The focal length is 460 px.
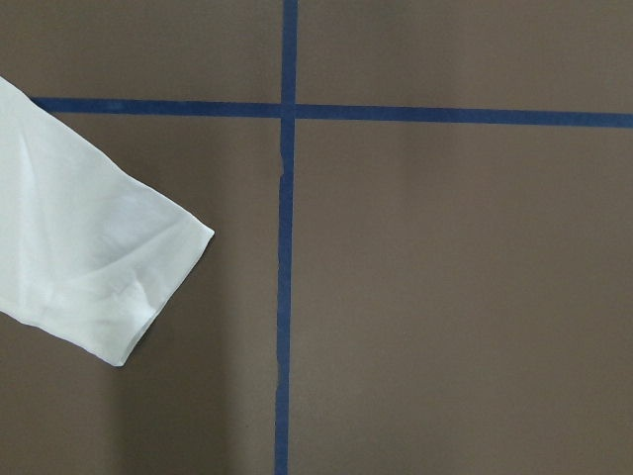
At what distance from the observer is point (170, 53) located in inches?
12.54

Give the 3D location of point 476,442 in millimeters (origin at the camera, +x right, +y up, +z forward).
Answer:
(123, -160, 354)

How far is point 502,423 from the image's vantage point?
35.3 centimetres

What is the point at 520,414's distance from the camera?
0.353 meters

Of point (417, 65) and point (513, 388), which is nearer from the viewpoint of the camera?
point (417, 65)

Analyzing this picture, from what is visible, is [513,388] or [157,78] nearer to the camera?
[157,78]

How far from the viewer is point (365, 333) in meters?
0.343

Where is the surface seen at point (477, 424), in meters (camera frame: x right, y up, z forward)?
(0.123, -0.145, 0.353)

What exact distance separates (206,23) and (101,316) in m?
0.222

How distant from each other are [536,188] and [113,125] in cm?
30.8

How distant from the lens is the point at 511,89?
1.075 feet

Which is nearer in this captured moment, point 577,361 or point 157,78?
point 157,78

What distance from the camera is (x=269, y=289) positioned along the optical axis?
33.7 centimetres

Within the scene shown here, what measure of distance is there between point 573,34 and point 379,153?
6.37 inches

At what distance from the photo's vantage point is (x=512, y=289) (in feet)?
1.125

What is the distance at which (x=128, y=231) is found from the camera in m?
0.329

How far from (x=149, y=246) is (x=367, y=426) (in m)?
0.211

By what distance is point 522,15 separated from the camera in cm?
32.2

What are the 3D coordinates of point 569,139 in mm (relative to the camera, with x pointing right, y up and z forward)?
(183, 71, 332)

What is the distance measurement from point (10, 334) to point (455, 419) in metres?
0.340

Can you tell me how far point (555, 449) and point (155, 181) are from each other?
0.367 m
